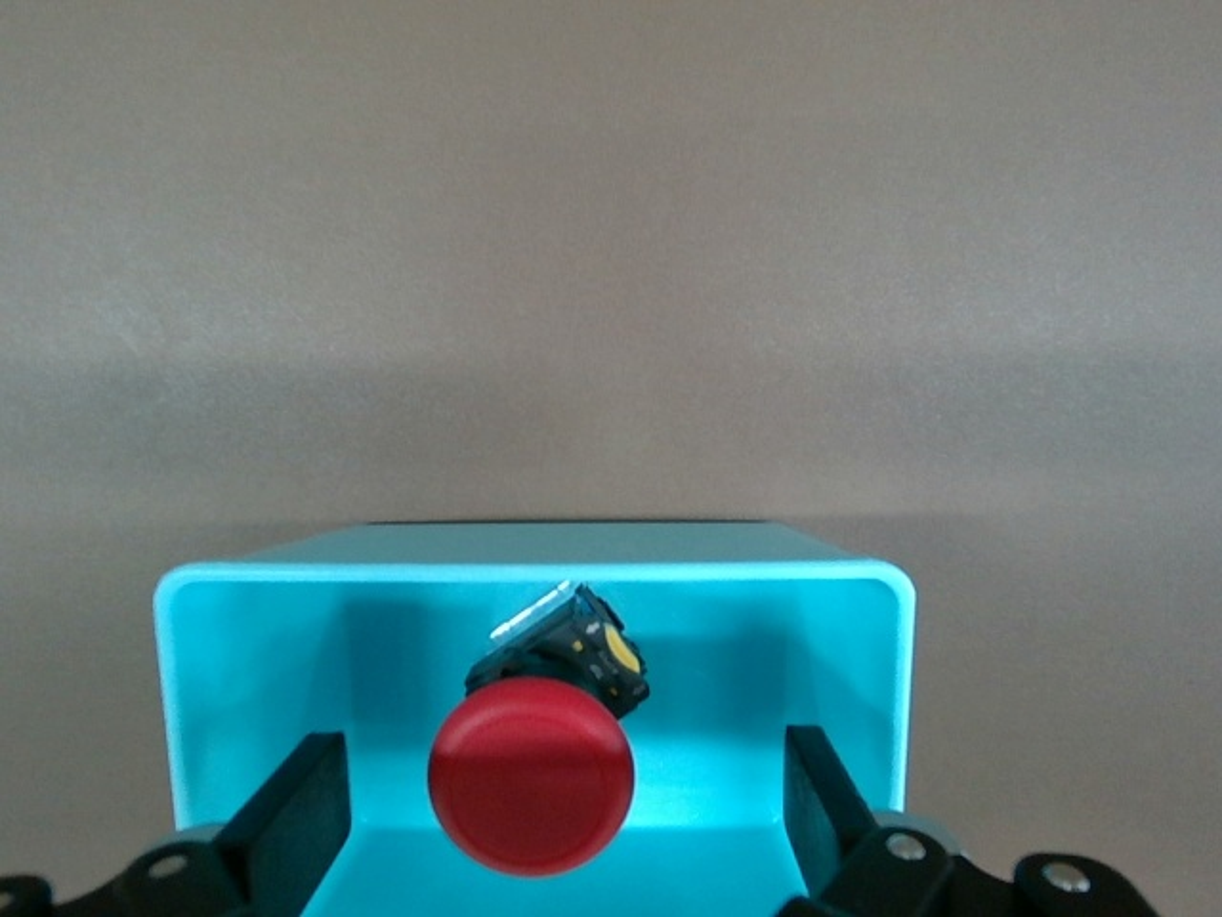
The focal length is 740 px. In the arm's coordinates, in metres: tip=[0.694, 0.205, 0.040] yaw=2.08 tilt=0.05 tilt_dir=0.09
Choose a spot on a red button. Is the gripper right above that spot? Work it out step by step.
Red button: pixel (531, 774)
Where the gripper would land: (570, 746)
Offset right in the picture ≈ -0.006 m
Offset up in the picture ≈ 0.005 m (measured parallel to the ground, though from here the point appears below the landing spot)
Picture right, in the arm's axes = (cos(yaw), sin(yaw)) = (cos(2.08), sin(2.08)) = (-0.487, 0.873)
Picture up, in the arm's axes = (-sin(yaw), cos(yaw)) = (-0.873, -0.487)
Move = offset right · picture right + offset up · picture up = -0.006 · (-0.487, 0.873) + 0.005 · (-0.873, -0.487) = (-0.001, -0.008) m
Goal = tip + move = (0.694, 0.205) + (-0.001, -0.008) = (0.693, 0.197) m
Length of the move = √((-0.001)² + (-0.008)²) = 0.008 m
Lined up (within 0.02 m)? 0.008 < 0.02, so yes
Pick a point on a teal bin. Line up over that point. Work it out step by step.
Teal bin: pixel (350, 631)
Where the gripper would land: (570, 746)
Offset right in the picture ≈ -0.071 m
Offset up in the picture ≈ 0.006 m
Picture right, in the arm's axes = (cos(yaw), sin(yaw)) = (cos(2.08), sin(2.08)) = (-0.487, 0.873)
Picture up, in the arm's axes = (-sin(yaw), cos(yaw)) = (-0.873, -0.487)
Move = offset right · picture right + offset up · picture up = -0.071 · (-0.487, 0.873) + 0.006 · (-0.873, -0.487) = (0.029, -0.065) m
Goal = tip + move = (0.694, 0.205) + (0.029, -0.065) = (0.723, 0.140) m
Length of the move = √(0.029² + (-0.065)²) = 0.071 m
Lined up to begin with (within 0.02 m)? 0.071 ≥ 0.02, so no
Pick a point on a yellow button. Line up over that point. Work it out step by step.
Yellow button: pixel (617, 644)
Where the gripper would land: (570, 746)
Offset right in the picture ≈ 0.010 m
Offset up in the picture ≈ 0.016 m
Picture right, in the arm's axes = (cos(yaw), sin(yaw)) = (cos(2.08), sin(2.08)) = (-0.487, 0.873)
Picture up, in the arm's axes = (-sin(yaw), cos(yaw)) = (-0.873, -0.487)
Move = offset right · picture right + offset up · picture up = 0.010 · (-0.487, 0.873) + 0.016 · (-0.873, -0.487) = (-0.019, 0.001) m
Goal = tip + move = (0.694, 0.205) + (-0.019, 0.001) = (0.675, 0.206) m
Length of the move = √((-0.019)² + 0.001²) = 0.019 m
Lined up to begin with (within 0.02 m)? 0.019 < 0.02, so yes
